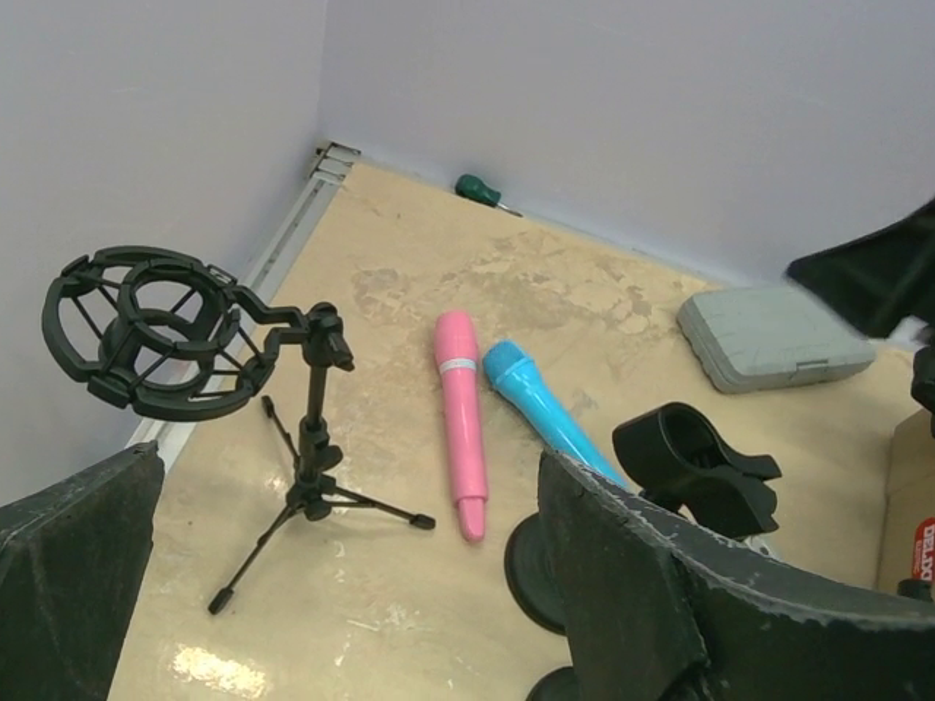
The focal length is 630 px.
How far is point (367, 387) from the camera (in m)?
0.636
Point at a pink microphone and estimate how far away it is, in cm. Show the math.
Pixel: (455, 329)
Edge pixels: (454, 311), (469, 541)
Size in pixels = sqrt((469 - 454)^2 + (541 - 311)^2) = 230 px
Actual size ≈ 23.2 cm
Depth = focal length * actual size / size in pixels = 630 * 23.2 / 230 = 63.5 cm
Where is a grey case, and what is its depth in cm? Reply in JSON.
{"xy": [773, 342], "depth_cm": 68.9}
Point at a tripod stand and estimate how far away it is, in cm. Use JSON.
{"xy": [326, 351], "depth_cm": 32.6}
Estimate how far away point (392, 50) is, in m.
0.736
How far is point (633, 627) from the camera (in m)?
0.092
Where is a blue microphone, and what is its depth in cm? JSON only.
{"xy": [510, 368], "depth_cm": 62.4}
